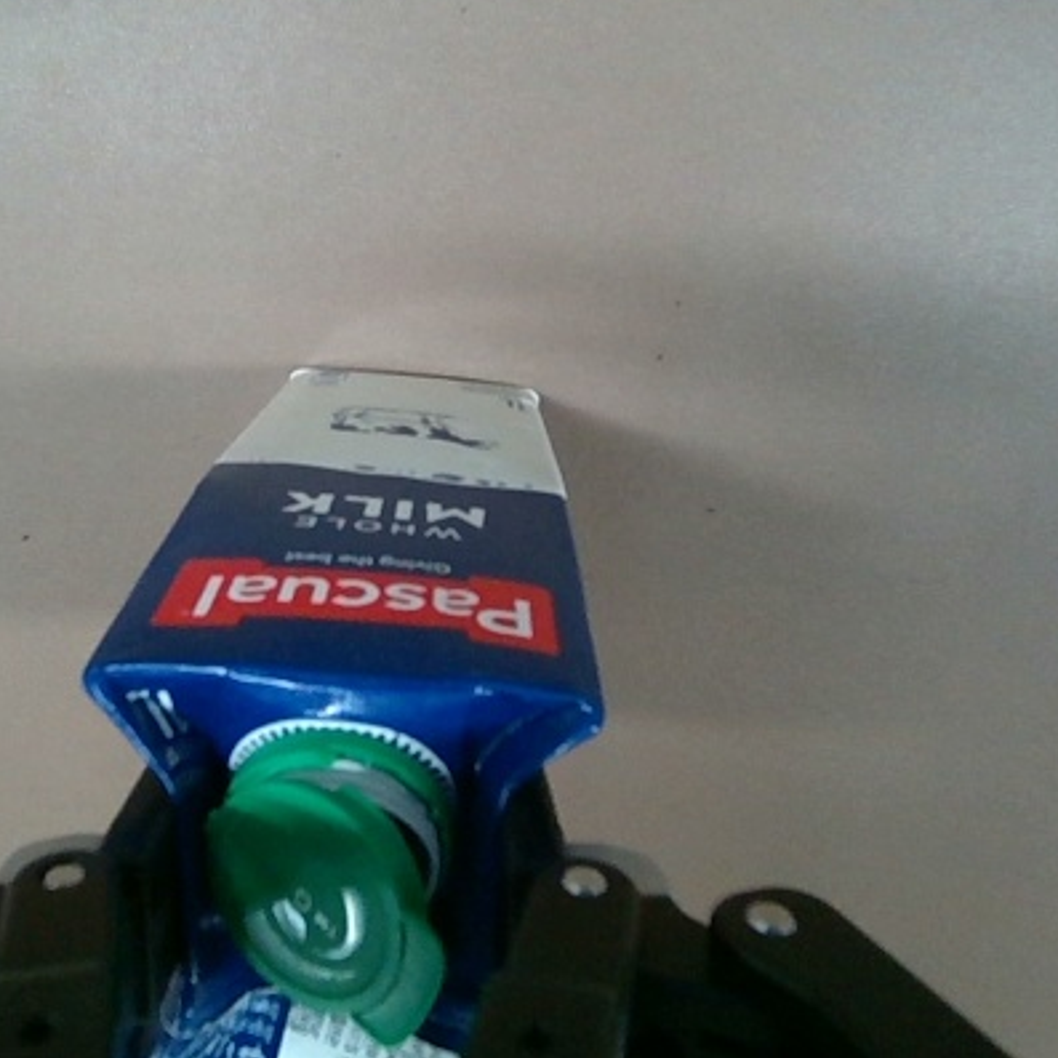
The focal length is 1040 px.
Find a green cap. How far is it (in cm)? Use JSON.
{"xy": [318, 880], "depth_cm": 12.7}
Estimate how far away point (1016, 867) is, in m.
0.35
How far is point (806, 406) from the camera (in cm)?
31.3
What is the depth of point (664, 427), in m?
0.32
